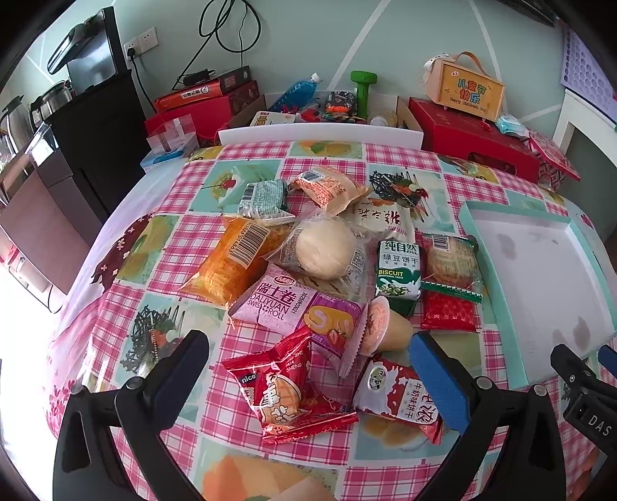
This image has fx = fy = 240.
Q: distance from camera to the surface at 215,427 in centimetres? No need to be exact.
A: 15 cm
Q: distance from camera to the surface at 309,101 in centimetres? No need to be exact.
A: 53 cm
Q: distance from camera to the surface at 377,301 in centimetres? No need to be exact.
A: 18 cm
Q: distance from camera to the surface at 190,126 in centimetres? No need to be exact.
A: 49 cm
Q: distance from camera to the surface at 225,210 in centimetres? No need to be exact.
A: 30 cm
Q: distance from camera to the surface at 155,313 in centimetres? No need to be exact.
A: 22 cm
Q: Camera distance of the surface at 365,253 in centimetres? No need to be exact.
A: 21 cm
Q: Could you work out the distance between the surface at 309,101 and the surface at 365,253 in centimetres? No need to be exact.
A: 55 cm
